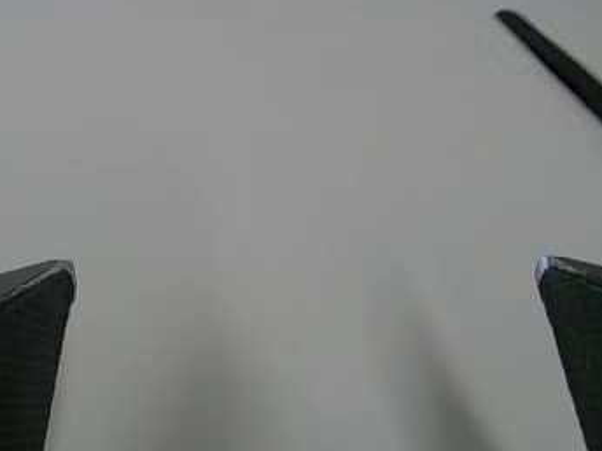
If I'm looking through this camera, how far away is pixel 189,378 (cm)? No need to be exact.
12 cm.
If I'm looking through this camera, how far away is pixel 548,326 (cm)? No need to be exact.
14 cm.
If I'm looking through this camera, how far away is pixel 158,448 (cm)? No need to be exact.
11 cm.
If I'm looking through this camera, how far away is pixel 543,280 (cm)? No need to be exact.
11 cm.
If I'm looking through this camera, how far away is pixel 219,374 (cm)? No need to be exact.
13 cm.
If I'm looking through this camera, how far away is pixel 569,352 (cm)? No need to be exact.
10 cm.
